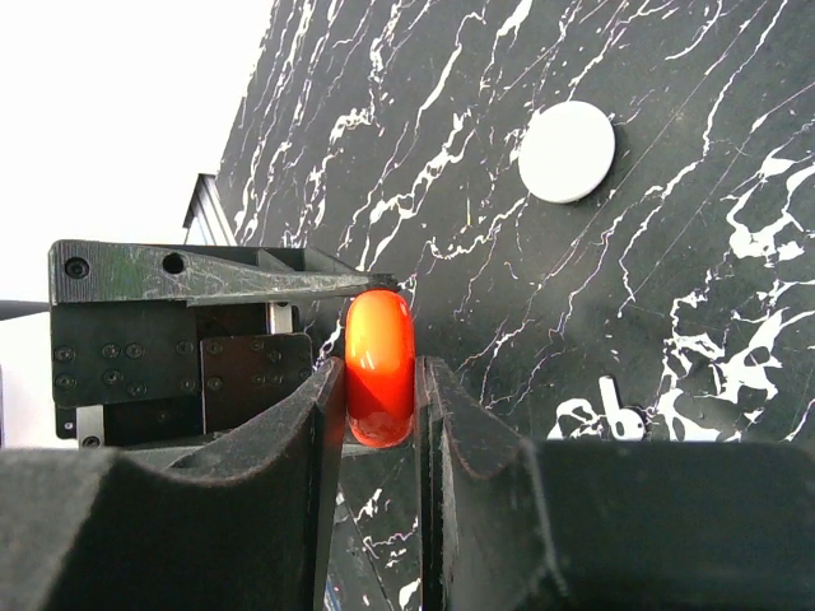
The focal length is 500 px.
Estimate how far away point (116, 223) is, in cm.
70.7
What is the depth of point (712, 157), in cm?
20.9
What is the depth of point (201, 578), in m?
0.048
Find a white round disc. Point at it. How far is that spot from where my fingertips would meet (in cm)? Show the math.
Where the fingertips would meet: pixel (381, 366), depth ≈ 14.9 cm
White round disc: pixel (567, 147), depth ≈ 24.6 cm
Ahead = object depth - fingertip depth = 24.6 - 14.9 = 9.7 cm
Right of the fingertips ≈ 8.6 cm
Down from the fingertips ≈ -9.7 cm
Straight-line distance = √(ahead² + right² + down²) = √(9.7² + 8.6² + (-9.7)²) = 16.2 cm
